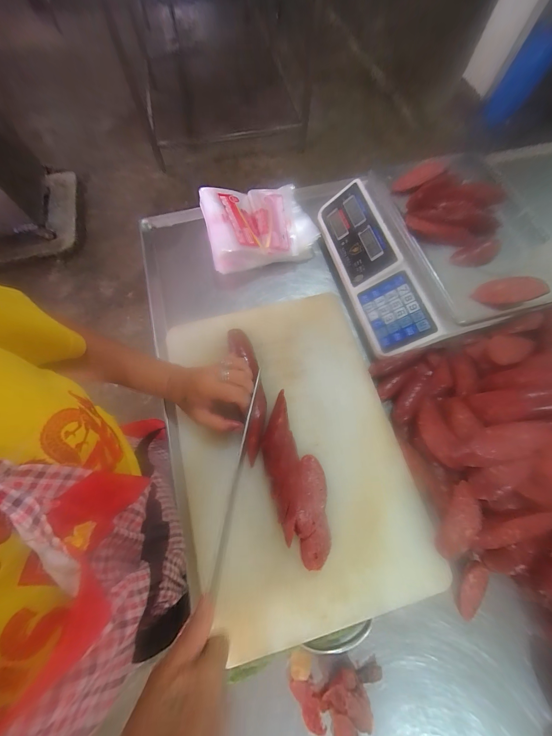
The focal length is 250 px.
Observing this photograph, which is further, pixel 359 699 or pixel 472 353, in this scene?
pixel 472 353

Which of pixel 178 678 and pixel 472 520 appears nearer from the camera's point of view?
pixel 178 678

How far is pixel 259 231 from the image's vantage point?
1.569 feet

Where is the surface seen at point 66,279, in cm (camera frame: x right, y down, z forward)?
(-122.2, -51.8, 149.5)

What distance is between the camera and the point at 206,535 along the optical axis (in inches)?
12.28

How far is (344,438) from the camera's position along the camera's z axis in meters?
0.358

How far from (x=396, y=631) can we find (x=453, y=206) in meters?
0.585

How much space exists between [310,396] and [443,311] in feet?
0.742

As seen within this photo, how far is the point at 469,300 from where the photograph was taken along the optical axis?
0.355 m

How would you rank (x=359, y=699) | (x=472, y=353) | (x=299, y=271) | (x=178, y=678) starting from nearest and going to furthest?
(x=178, y=678)
(x=359, y=699)
(x=472, y=353)
(x=299, y=271)

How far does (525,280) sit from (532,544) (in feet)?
1.093

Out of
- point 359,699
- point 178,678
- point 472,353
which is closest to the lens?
point 178,678

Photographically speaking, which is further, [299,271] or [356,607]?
[299,271]

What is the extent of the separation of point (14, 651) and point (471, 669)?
17.73 inches

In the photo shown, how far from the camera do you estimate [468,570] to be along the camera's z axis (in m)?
0.309

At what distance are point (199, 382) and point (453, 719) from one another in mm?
476

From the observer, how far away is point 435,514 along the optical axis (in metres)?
0.313

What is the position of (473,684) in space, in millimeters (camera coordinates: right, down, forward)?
(229, 367, 283)

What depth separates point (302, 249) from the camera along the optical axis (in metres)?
0.480

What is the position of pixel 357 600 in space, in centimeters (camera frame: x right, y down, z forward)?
(9.6, 27.4, 29.1)

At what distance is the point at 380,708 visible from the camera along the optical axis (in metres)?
0.272

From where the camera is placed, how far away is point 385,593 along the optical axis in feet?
0.961

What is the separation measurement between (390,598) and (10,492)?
0.379 meters
